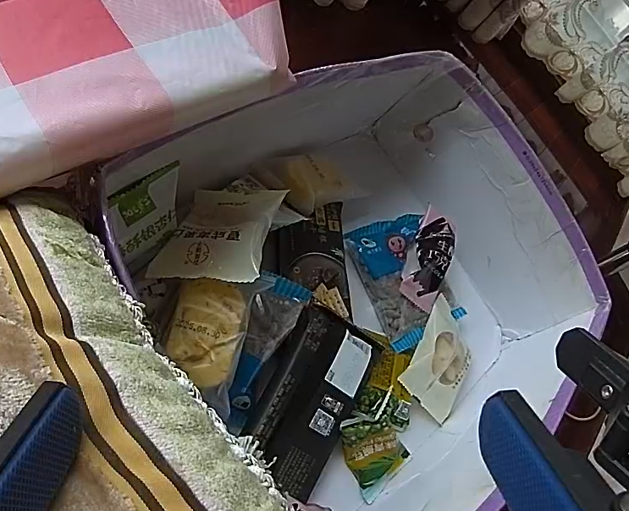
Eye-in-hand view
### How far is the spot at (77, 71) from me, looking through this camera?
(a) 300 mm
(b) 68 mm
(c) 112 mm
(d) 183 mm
d

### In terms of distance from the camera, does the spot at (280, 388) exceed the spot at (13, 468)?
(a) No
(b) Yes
b

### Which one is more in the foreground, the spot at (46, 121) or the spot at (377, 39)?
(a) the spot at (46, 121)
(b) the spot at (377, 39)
a

